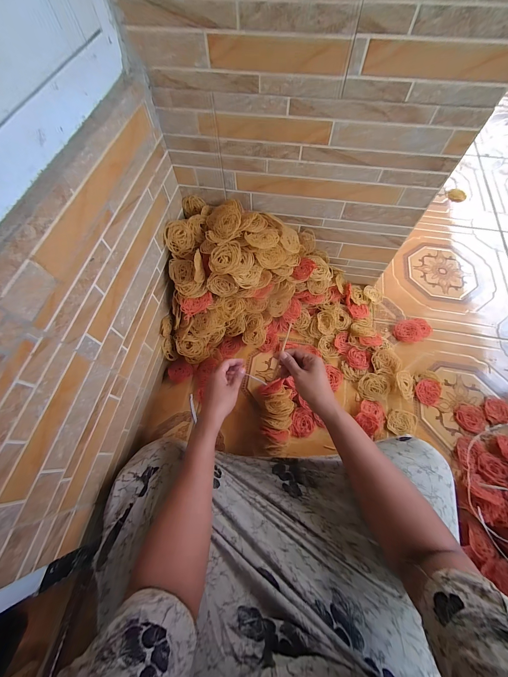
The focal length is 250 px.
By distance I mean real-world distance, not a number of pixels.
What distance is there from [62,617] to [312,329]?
713 mm

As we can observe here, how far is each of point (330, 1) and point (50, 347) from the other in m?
0.514

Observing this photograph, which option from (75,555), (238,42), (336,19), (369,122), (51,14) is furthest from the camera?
(75,555)

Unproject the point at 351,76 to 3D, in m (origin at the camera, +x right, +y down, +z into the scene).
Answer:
(0.133, -0.358, 0.341)

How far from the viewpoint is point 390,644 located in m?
0.316

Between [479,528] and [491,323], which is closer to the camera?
[479,528]

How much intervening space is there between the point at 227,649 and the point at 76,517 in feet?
0.890

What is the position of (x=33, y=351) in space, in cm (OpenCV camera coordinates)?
(-23.7, 1.4, 26.8)

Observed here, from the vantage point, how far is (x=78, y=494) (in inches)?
14.71

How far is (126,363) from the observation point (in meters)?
0.444

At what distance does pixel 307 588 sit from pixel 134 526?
25.8cm

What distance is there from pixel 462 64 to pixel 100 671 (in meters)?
0.740

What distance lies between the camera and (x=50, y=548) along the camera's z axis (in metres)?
0.338

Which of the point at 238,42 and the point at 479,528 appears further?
the point at 479,528

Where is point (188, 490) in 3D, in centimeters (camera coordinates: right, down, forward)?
(-9.5, 21.9, 35.9)

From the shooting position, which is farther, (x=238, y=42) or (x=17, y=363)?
(x=238, y=42)

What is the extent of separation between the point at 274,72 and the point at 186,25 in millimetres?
125

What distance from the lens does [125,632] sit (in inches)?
9.33

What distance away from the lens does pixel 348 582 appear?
34.6 cm

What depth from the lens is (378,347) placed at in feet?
2.046

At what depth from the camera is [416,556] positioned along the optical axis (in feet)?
1.029

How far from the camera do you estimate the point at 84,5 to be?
11.34 inches

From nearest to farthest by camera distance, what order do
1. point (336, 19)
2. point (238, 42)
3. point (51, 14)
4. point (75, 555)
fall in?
1. point (51, 14)
2. point (336, 19)
3. point (238, 42)
4. point (75, 555)
